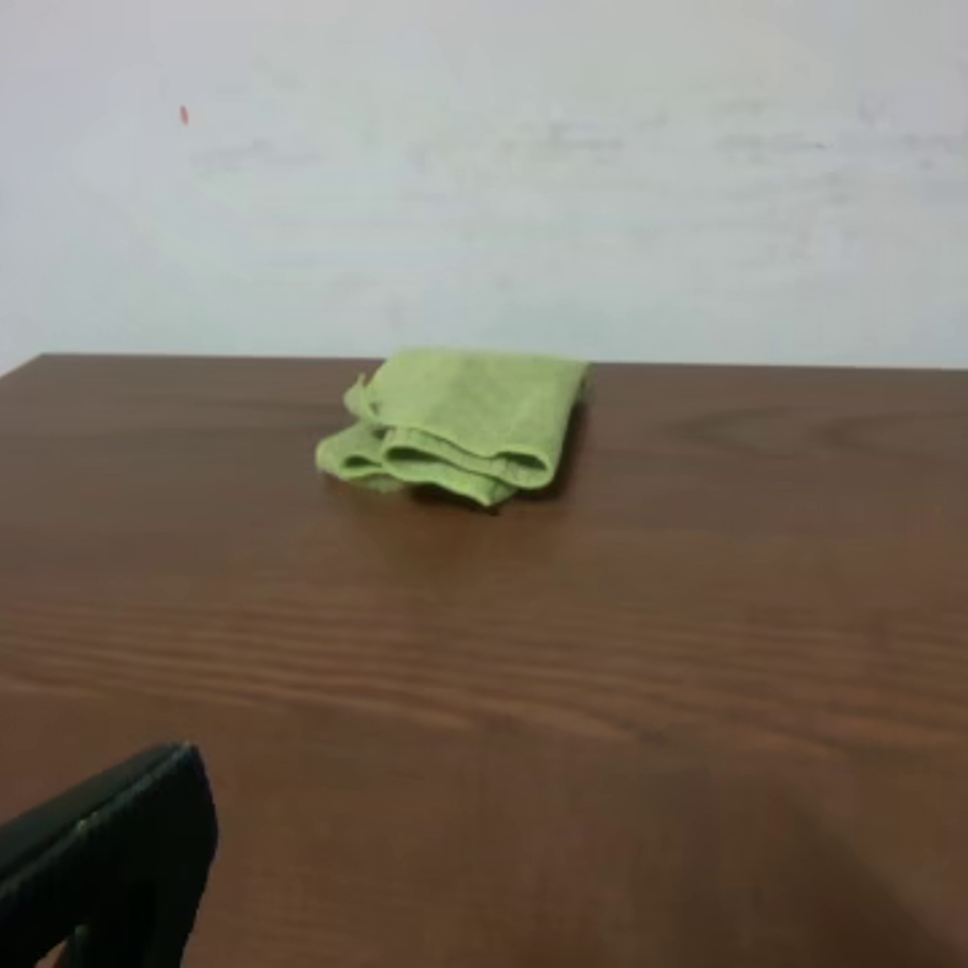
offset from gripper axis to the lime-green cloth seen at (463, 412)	3.0 inches to the left, 4.1 inches down
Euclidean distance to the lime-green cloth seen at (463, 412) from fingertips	15.8 inches
